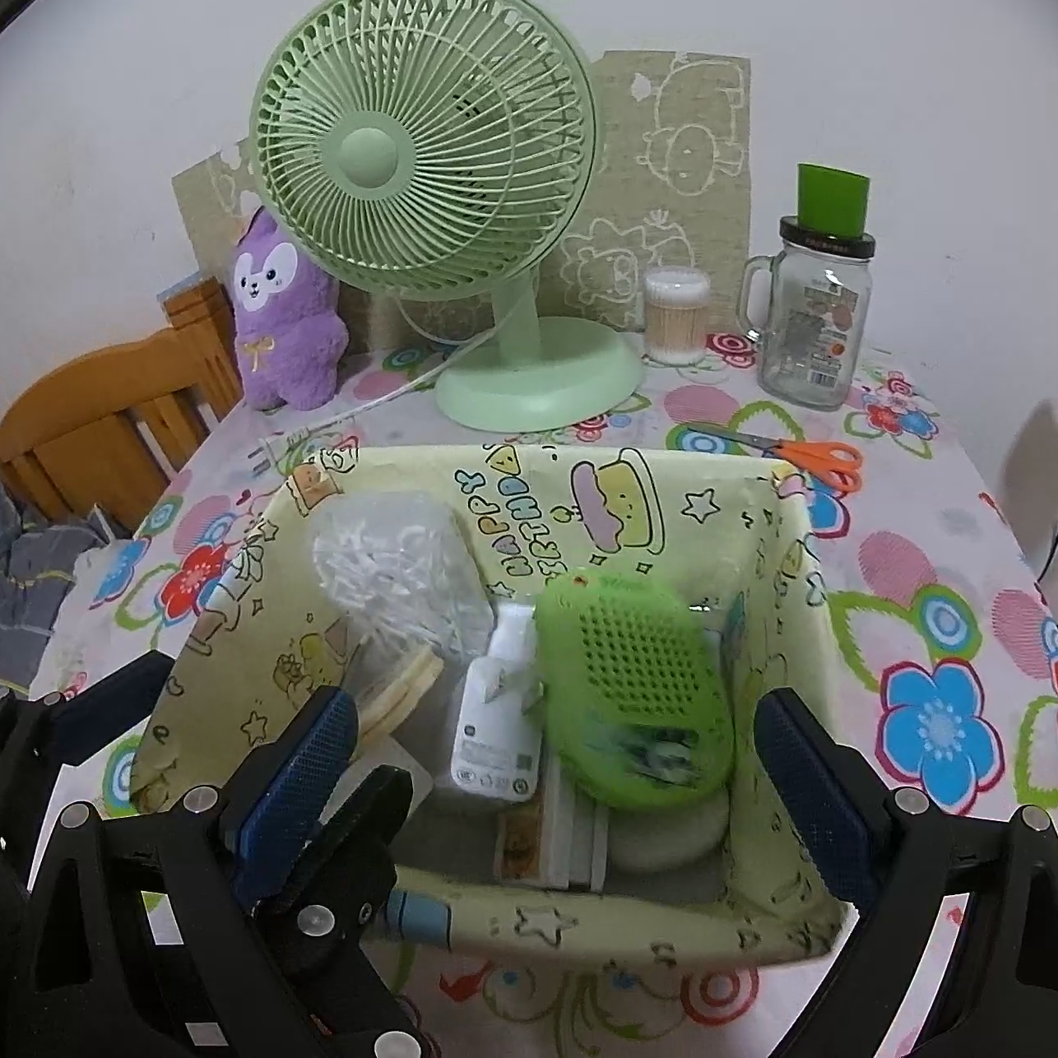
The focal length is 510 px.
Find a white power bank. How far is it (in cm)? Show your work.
Position in the image: (497, 712)
Edges: (462, 697), (538, 704)
Size in pixels = √((538 − 462)² + (704 − 697)²) = 76 px
Real size ≈ 2.4 cm
Depth = focal length × real size / size in pixels = 510 × 2.4 / 76 = 16.1 cm
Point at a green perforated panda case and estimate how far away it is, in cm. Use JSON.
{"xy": [642, 687], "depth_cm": 16.3}
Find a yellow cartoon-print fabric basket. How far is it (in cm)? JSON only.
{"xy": [794, 580], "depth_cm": 13.6}
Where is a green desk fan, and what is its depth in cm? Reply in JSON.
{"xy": [425, 153], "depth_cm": 18.3}
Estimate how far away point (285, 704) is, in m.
0.174
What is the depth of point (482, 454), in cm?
18.0
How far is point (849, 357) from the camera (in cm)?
30.9
